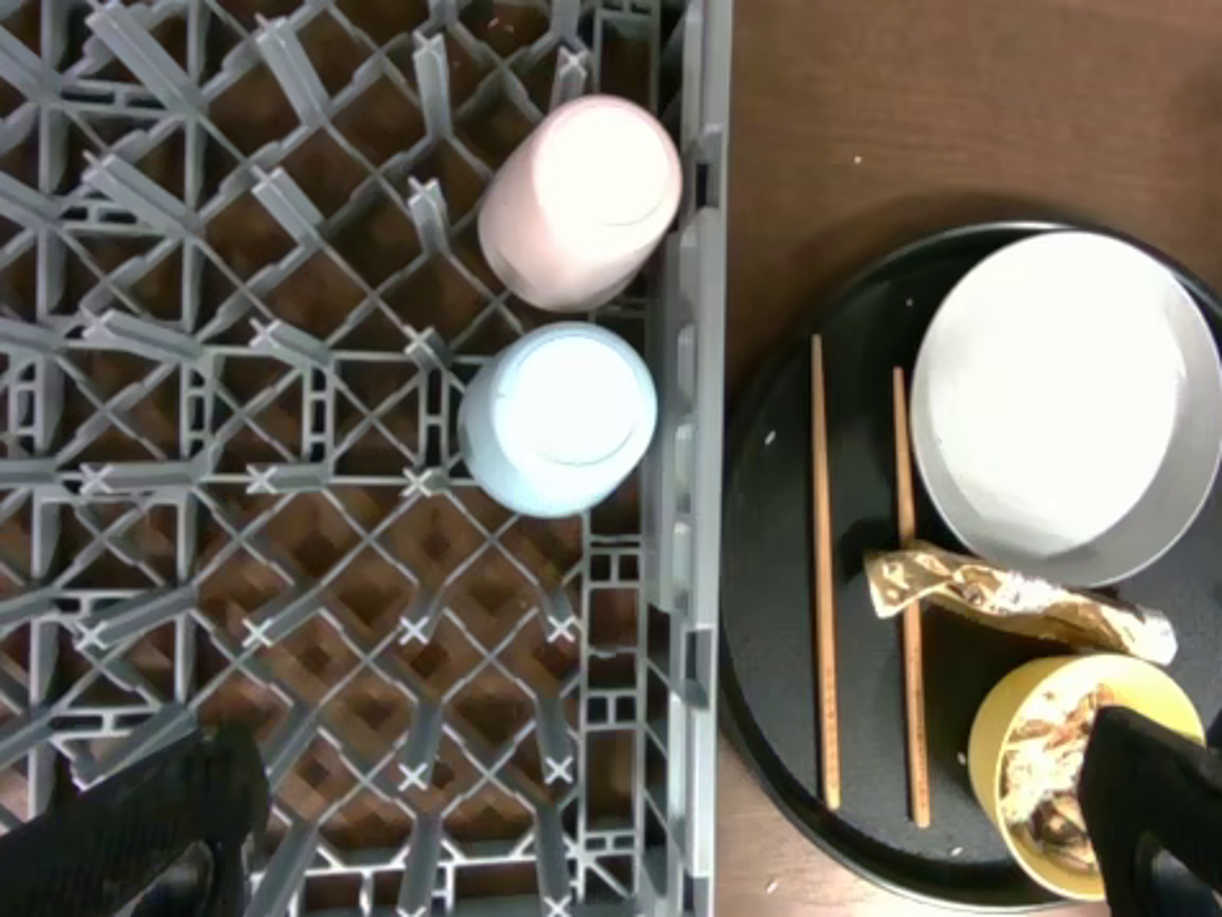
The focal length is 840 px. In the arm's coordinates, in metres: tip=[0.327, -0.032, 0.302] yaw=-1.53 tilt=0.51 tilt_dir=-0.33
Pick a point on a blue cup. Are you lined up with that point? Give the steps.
Blue cup: at (560, 419)
Going straight down, the gripper lands at: (549, 546)
Error right in the image: about -0.002 m
Error up in the image: about 0.052 m
Image right, in the arm's axes = (cos(yaw), sin(yaw)) = (cos(-1.53), sin(-1.53)) = (0.041, -0.999)
Image up, in the arm's axes = (-sin(yaw), cos(yaw)) = (0.999, 0.041)
Move = error right * image right + error up * image up = -0.002 * (0.041, -0.999) + 0.052 * (0.999, 0.041) = (0.052, 0.004) m
Goal = tip + move = (0.327, -0.032) + (0.052, 0.004) = (0.379, -0.028) m
Distance to move = sqrt(0.052^2 + 0.004^2) = 0.052 m
Lined up (within 0.02 m)? 0.052 >= 0.02, so no
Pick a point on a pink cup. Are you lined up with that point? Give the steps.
Pink cup: at (584, 199)
Going straight down, the gripper lands at: (549, 546)
Error right in the image: about 0.006 m
Error up in the image: about 0.133 m
Image right, in the arm's axes = (cos(yaw), sin(yaw)) = (cos(-1.53), sin(-1.53)) = (0.041, -0.999)
Image up, in the arm's axes = (-sin(yaw), cos(yaw)) = (0.999, 0.041)
Move = error right * image right + error up * image up = 0.006 * (0.041, -0.999) + 0.133 * (0.999, 0.041) = (0.133, -0.001) m
Goal = tip + move = (0.327, -0.032) + (0.133, -0.001) = (0.460, -0.033) m
Distance to move = sqrt(0.133^2 + (-0.001)^2) = 0.133 m
Lined up (within 0.02 m)? 0.133 >= 0.02, so no
